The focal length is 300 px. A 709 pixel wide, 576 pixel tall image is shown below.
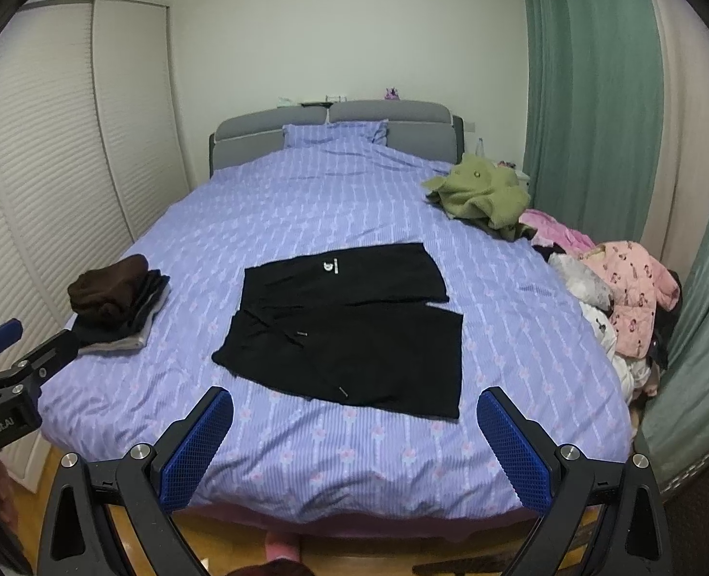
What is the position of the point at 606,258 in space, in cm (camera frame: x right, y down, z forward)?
(99.0, -12.8, 84.9)

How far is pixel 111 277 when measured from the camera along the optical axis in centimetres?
58.6

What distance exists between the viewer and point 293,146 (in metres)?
1.78

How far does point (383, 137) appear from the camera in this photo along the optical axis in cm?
174.6

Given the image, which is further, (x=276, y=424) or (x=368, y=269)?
(x=368, y=269)

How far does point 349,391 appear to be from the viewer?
1.679 feet

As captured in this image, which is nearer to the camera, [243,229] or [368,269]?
[368,269]

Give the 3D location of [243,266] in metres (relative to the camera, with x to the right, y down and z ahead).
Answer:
(-0.331, -0.066, 0.841)

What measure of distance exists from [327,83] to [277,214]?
1460 millimetres

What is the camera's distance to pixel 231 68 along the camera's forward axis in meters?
1.72

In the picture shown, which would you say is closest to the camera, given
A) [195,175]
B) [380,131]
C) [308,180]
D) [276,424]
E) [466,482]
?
[466,482]

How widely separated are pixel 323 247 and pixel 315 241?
1.92 inches

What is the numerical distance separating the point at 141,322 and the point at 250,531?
2.298ft

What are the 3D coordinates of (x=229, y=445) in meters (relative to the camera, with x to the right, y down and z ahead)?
(-0.220, 0.275, 0.432)

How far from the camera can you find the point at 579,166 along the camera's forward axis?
1.27 meters

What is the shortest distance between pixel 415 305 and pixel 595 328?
589 millimetres

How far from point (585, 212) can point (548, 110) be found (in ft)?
2.36

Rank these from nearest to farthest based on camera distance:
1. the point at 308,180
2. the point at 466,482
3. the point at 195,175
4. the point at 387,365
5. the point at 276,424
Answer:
the point at 466,482 < the point at 276,424 < the point at 387,365 < the point at 308,180 < the point at 195,175

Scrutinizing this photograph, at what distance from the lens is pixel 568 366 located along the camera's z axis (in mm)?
511

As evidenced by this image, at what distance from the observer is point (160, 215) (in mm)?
1951

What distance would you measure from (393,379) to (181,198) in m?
2.52

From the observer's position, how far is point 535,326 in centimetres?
61.2

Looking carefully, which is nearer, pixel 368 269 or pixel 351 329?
pixel 351 329
